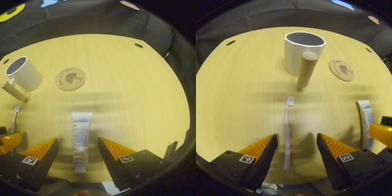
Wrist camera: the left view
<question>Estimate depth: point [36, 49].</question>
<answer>~336 millimeters</answer>
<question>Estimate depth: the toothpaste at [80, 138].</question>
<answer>~152 millimeters</answer>
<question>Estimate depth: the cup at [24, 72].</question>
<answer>~151 millimeters</answer>
